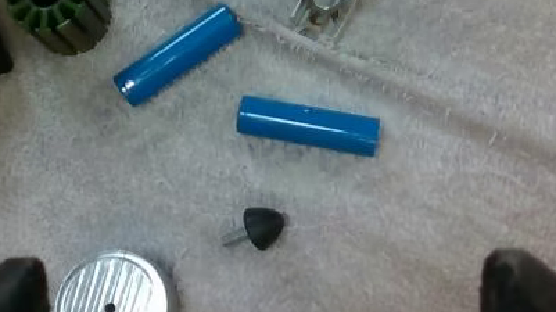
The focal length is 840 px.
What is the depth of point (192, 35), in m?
0.40
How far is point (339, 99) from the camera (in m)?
0.40
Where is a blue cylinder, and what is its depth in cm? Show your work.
Location: (204, 35)
Edges: (122, 93), (234, 15)
Span in the image = sqrt((234 - 122)^2 + (93 - 15)^2) = 136 px
Real span ≈ 6.5 cm
Depth = focal length * real span / span in the image = 840 * 6.5 / 136 = 40.1 cm
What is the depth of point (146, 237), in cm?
39.6
